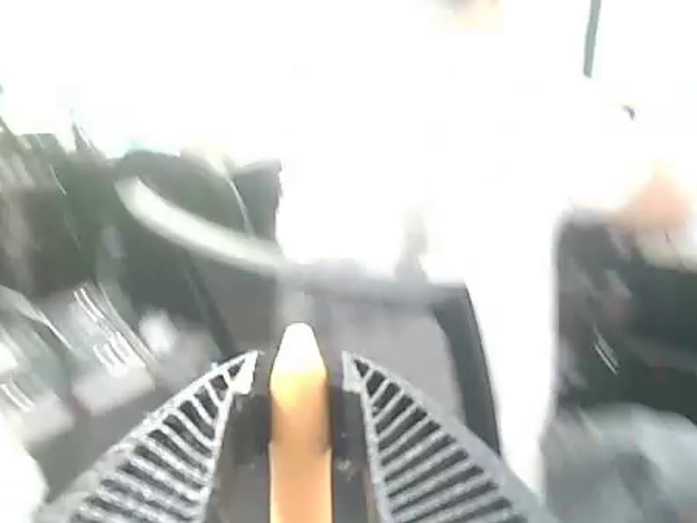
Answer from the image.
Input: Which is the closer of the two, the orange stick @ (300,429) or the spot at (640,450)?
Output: The orange stick @ (300,429)
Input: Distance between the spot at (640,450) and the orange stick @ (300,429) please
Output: 37 in
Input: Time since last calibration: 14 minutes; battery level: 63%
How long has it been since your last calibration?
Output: 14 minutes
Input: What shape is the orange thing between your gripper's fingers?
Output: It is long and narrow, with a tapered tip.
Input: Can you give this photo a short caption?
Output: Blurry wrist view of a gripper in motion
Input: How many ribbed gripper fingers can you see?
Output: Two
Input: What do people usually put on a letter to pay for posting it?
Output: A postage stamp
